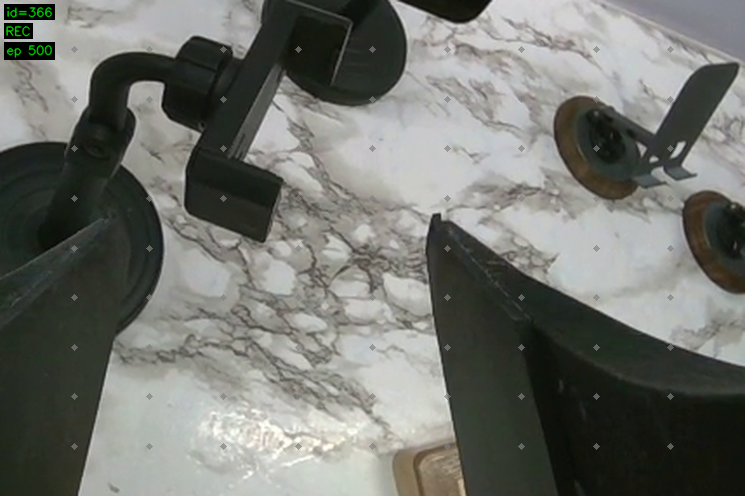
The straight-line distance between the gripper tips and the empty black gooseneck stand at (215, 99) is 2.1 inches.
